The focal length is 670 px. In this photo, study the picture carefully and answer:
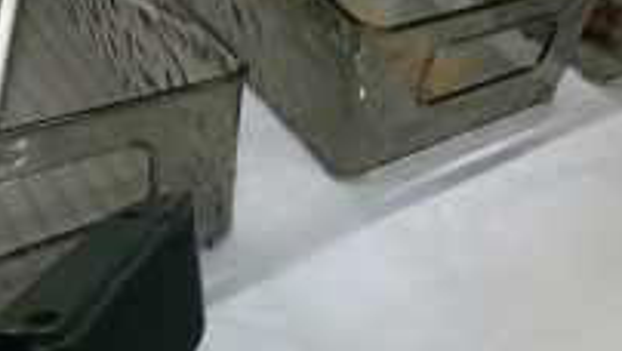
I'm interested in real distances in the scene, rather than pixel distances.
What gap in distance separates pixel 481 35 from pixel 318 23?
70mm

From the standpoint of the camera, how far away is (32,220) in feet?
0.849

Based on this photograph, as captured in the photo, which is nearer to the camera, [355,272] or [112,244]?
[112,244]

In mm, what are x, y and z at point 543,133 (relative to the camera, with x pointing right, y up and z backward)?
(121, 22, -335)

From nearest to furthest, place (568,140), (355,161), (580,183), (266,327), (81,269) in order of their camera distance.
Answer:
(81,269) < (266,327) < (355,161) < (580,183) < (568,140)

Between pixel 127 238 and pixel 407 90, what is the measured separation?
0.207 m

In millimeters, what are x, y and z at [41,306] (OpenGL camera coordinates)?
(-25, -12, -66)

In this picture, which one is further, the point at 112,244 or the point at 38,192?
the point at 38,192

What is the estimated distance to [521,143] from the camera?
0.327 m

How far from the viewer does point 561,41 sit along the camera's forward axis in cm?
31.8

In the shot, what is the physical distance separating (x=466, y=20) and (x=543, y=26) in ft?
0.274

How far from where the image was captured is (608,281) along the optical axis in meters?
0.265

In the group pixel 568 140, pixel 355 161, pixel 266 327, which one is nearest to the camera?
pixel 266 327

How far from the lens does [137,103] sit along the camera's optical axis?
19.6 centimetres

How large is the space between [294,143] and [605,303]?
0.151 m

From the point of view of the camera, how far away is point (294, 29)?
0.921 feet

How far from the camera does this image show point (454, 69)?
36.4 centimetres

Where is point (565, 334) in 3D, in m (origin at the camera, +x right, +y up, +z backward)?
(0.097, -0.060, -0.243)

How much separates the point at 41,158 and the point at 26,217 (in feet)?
0.259

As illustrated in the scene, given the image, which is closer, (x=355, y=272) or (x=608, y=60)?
(x=355, y=272)

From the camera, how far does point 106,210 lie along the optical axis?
265 mm

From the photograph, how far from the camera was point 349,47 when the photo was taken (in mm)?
251

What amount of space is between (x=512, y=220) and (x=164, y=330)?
231 mm
